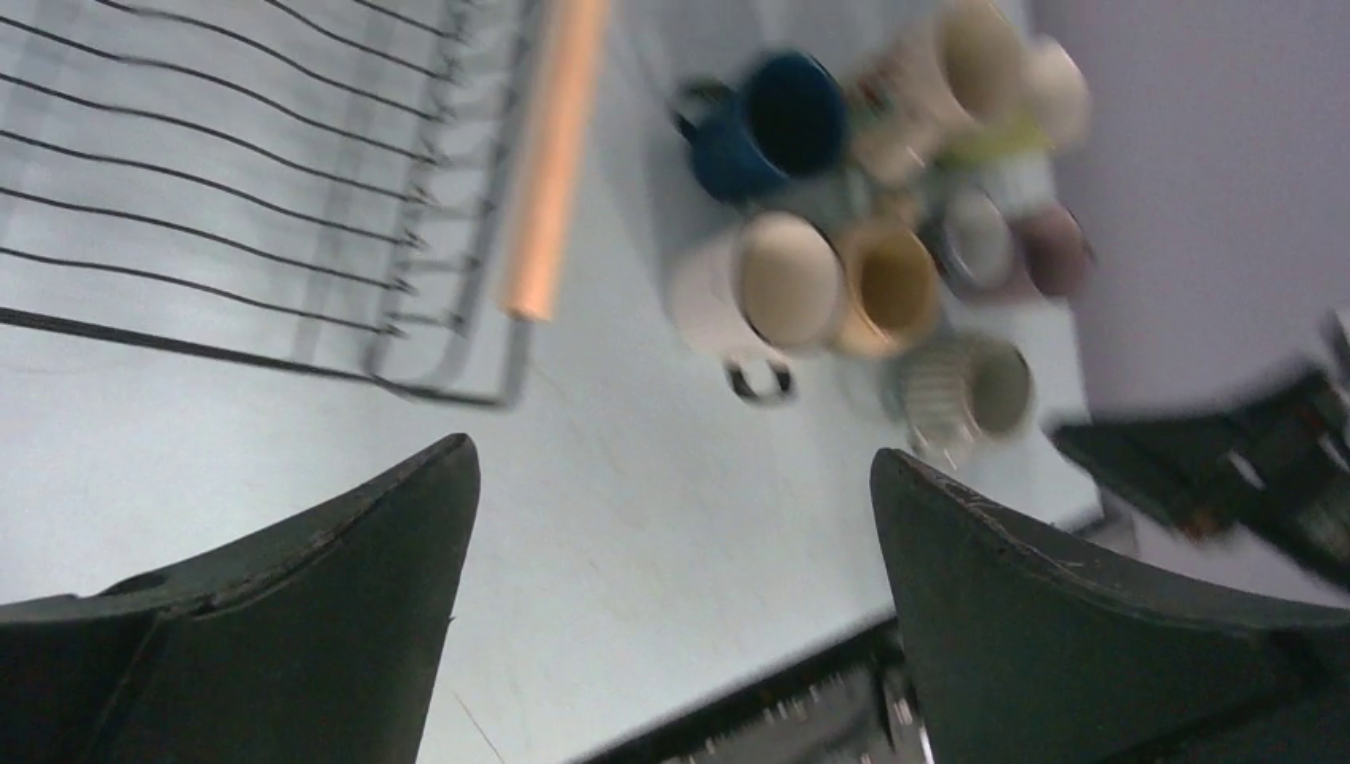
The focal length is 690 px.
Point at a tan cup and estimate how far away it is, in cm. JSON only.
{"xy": [892, 309], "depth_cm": 53.6}
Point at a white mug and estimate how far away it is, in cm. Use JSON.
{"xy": [790, 282], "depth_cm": 46.8}
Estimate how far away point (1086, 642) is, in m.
0.07
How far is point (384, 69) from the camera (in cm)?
41.0
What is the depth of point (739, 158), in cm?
45.8
